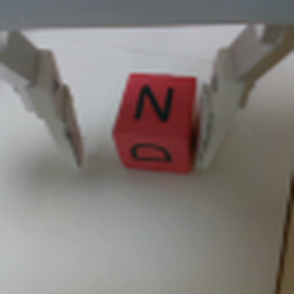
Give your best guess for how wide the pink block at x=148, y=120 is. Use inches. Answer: 1.3
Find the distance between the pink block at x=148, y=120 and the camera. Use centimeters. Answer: 16.0
